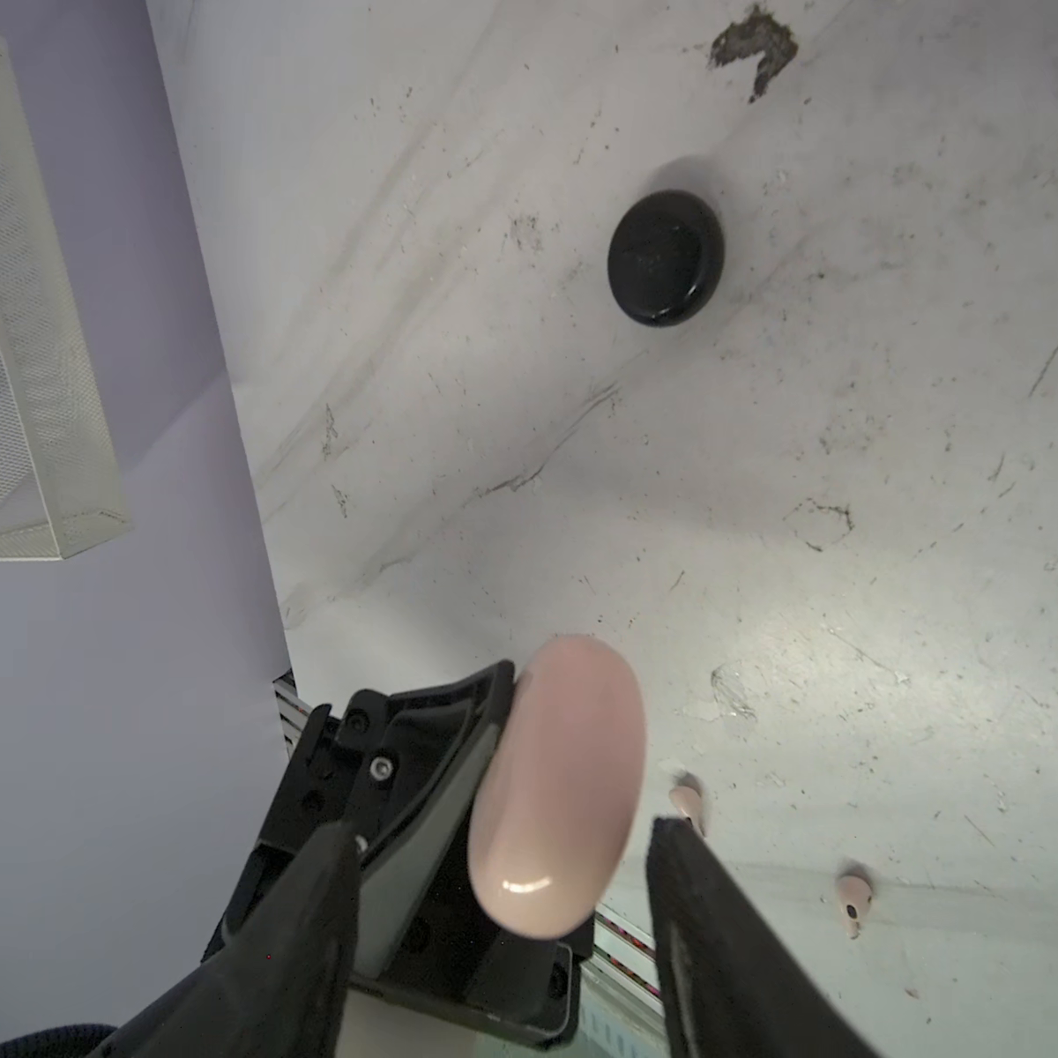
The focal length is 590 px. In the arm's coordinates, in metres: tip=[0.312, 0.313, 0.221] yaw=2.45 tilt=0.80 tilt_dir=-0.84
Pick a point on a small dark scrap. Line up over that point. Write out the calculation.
Small dark scrap: at (755, 45)
Going straight down, the gripper lands at: (508, 848)
Gap right in the picture ≈ -0.071 m, after correcting for the viewing angle (in raw pixels, the point is right of the landing spot)
Gap up in the picture ≈ 0.156 m
Picture right, in the arm's axes = (cos(yaw), sin(yaw)) = (cos(2.45), sin(2.45)) = (-0.770, 0.638)
Picture up, in the arm's axes = (-sin(yaw), cos(yaw)) = (-0.638, -0.770)
Move = gap right · picture right + gap up · picture up = -0.071 · (-0.770, 0.638) + 0.156 · (-0.638, -0.770) = (-0.045, -0.165) m
New position = tip + move = (0.312, 0.313) + (-0.045, -0.165) = (0.267, 0.148) m
Distance to move = √((-0.045)² + (-0.165)²) = 0.171 m
Lined up before moving (within 0.02 m)? 0.171 ≥ 0.02, so no
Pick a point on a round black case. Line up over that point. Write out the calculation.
Round black case: at (666, 257)
Going straight down, the gripper lands at: (508, 848)
Gap right in the picture ≈ -0.086 m, after correcting for the viewing angle (in raw pixels, the point is right of the landing spot)
Gap up in the picture ≈ 0.088 m
Picture right, in the arm's axes = (cos(yaw), sin(yaw)) = (cos(2.45), sin(2.45)) = (-0.770, 0.638)
Picture up, in the arm's axes = (-sin(yaw), cos(yaw)) = (-0.638, -0.770)
Move = gap right · picture right + gap up · picture up = -0.086 · (-0.770, 0.638) + 0.088 · (-0.638, -0.770) = (0.010, -0.123) m
New position = tip + move = (0.312, 0.313) + (0.010, -0.123) = (0.322, 0.190) m
Distance to move = √(0.010² + (-0.123)²) = 0.123 m
Lined up before moving (within 0.02 m)? 0.123 ≥ 0.02, so no
